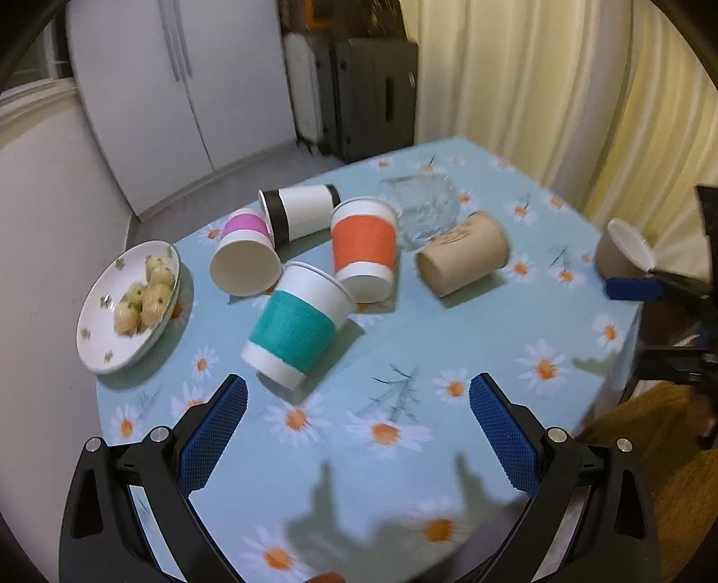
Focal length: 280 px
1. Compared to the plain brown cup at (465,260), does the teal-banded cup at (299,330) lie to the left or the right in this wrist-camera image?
Left
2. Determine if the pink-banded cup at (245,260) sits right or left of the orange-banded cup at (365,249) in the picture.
Left
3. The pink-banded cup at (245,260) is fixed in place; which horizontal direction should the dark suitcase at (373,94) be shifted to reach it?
Left
